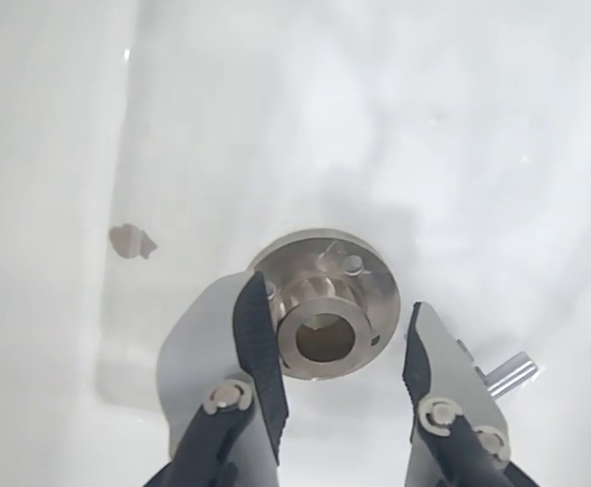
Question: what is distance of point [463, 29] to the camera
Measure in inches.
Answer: 4.9

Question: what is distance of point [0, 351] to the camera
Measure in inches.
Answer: 5.8

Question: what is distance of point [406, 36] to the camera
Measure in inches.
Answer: 4.9

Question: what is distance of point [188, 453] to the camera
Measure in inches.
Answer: 3.1

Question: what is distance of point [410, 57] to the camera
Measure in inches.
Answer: 5.0

